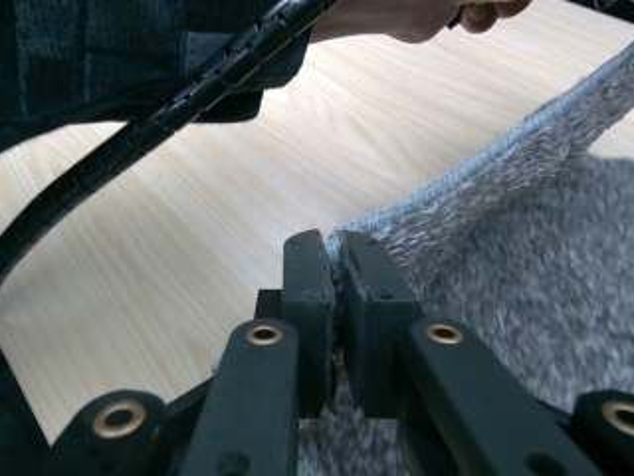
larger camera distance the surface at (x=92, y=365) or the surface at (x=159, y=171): the surface at (x=159, y=171)
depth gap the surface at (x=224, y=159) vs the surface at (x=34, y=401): 4.1 inches
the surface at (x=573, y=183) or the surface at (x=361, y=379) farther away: the surface at (x=573, y=183)
